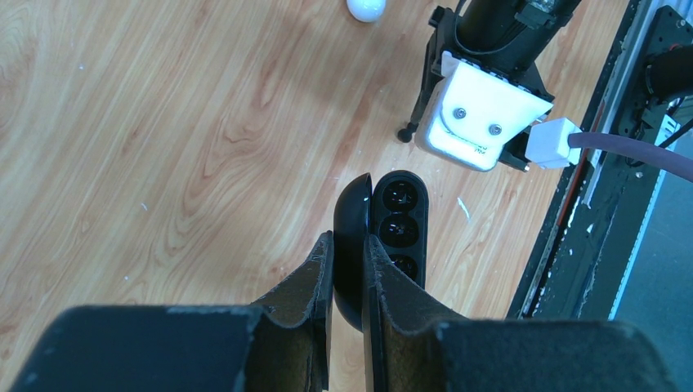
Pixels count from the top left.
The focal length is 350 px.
Of the spot at x=514, y=263 and the spot at x=93, y=287, the camera is closer to the spot at x=93, y=287.
Of the spot at x=136, y=200 and the spot at x=659, y=306, the camera is closer to the spot at x=136, y=200.
Of the spot at x=461, y=358 and the spot at x=308, y=299, the camera is closer to the spot at x=461, y=358.
From the lens, the spot at x=69, y=290 is about 296 mm away.
The Euclidean distance from the spot at x=93, y=287 to the spot at x=659, y=306 measures 698 mm.
